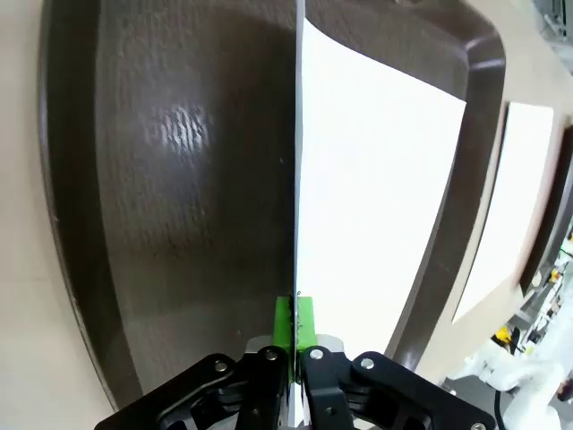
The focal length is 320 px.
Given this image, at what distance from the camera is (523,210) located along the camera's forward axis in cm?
40.3

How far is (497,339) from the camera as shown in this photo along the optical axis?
2095 millimetres

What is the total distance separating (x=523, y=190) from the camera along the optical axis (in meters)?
0.374

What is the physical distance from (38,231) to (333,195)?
0.156m

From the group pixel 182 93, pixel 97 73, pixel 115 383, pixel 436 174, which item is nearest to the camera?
pixel 97 73

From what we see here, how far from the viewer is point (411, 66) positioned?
17.9cm

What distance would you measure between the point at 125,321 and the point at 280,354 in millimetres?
95

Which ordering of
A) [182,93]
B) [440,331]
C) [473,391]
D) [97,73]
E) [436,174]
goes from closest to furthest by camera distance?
[97,73], [182,93], [436,174], [440,331], [473,391]

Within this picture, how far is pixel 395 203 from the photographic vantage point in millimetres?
216

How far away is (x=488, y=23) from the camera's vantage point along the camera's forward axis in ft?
0.564

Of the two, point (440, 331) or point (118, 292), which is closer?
point (118, 292)

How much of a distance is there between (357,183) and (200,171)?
3.68 inches

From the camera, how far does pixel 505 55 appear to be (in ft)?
0.623

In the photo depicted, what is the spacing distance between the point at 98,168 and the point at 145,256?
1.89 inches

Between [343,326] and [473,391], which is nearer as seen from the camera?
[343,326]

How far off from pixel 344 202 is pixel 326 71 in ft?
0.252

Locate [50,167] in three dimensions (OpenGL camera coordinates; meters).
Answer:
(-0.082, 0.018, -0.091)

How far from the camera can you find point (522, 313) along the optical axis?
2.020m

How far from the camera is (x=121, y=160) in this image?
0.397 ft

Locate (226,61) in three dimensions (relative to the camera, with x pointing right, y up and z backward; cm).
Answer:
(-2.6, 6.8, -12.8)

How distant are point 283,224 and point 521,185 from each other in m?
0.381

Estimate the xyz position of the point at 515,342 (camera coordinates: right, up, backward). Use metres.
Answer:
(1.834, -0.985, -1.999)
